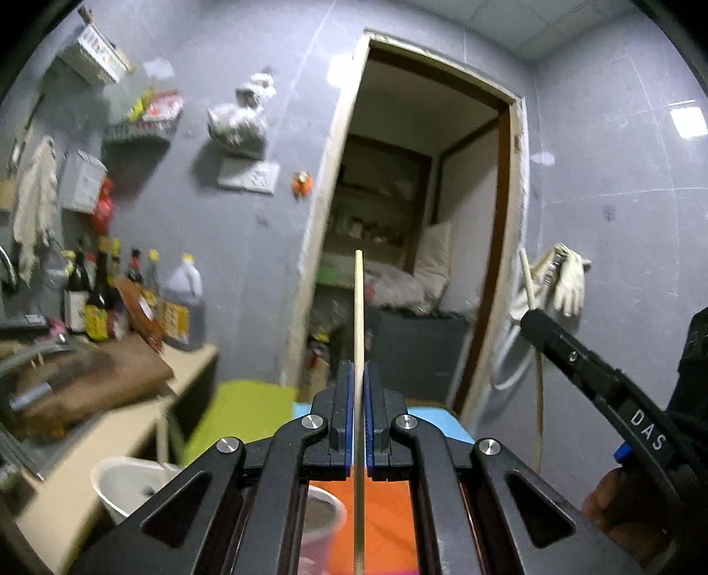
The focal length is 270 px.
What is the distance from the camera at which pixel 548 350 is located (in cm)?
11.2

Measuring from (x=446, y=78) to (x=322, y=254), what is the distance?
4.932 ft

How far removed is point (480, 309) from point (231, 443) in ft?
3.595

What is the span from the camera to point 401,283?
1.379 metres

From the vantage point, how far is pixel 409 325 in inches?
48.62

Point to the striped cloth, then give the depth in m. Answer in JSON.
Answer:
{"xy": [248, 407], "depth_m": 0.440}

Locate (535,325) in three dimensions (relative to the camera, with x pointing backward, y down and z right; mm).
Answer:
(-123, 15, 97)

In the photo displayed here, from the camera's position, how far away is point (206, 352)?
660 mm

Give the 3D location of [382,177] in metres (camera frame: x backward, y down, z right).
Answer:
(-2.037, -0.983, 0.222)

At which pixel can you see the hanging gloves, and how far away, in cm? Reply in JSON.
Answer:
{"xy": [562, 278], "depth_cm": 66.9}

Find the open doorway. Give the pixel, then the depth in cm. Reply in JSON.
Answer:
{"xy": [425, 230], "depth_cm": 187.3}

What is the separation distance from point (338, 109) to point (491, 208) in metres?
0.949

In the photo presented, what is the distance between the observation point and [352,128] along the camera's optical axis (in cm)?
186.0

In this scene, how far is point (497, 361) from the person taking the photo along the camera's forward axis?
786 millimetres

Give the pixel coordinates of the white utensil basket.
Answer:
[124,487]

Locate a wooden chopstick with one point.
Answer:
[359, 309]

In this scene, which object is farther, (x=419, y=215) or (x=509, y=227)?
(x=419, y=215)

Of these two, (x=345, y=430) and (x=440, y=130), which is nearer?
(x=345, y=430)

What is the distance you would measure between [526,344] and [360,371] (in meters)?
0.995

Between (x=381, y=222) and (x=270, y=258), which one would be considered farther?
(x=381, y=222)

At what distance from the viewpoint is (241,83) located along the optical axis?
617 mm

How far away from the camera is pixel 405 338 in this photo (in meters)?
1.236
